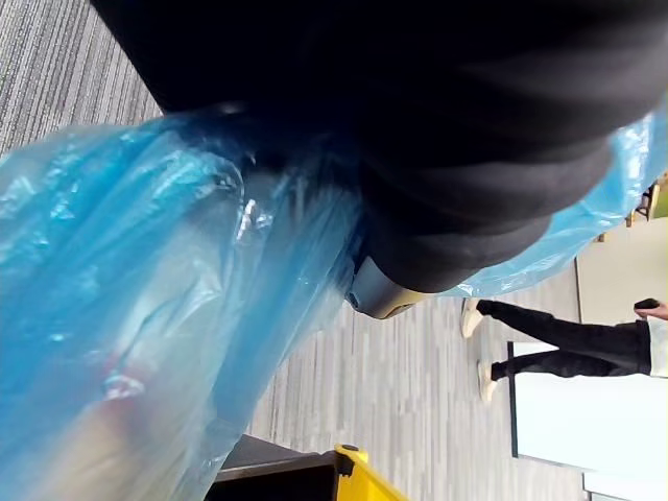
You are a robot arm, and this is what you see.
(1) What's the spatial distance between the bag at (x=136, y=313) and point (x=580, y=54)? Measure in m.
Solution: 0.105 m
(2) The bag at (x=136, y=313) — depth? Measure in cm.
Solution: 8.4 cm
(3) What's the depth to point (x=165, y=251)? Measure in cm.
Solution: 8.4 cm
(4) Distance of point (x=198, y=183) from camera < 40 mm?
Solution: No
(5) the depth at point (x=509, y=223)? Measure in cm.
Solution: 6.8 cm
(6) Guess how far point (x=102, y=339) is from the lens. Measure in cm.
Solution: 8.3 cm
